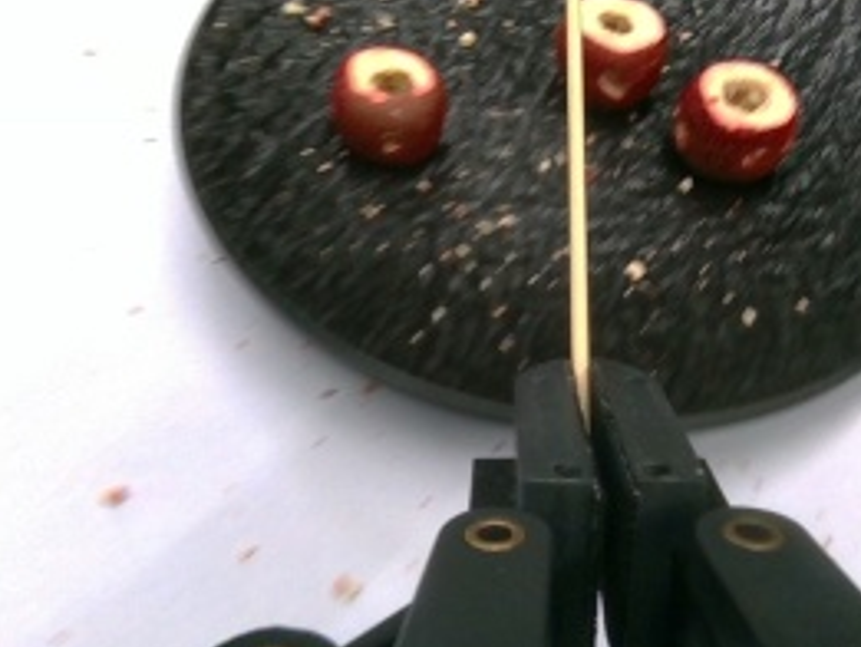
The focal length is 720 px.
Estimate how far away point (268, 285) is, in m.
0.153
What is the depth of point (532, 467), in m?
0.079
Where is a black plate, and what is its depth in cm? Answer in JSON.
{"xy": [799, 265], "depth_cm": 17.7}
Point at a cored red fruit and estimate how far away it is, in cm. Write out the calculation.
Location: (390, 90)
Edges: (389, 47), (389, 163)
Size in the image = 163 - 47 = 116 px
Physical size ≈ 3.0 cm
Distance from the camera = focal length × physical size / size in the image = 720 × 3.0 / 116 = 18.6 cm
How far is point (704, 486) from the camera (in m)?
0.075
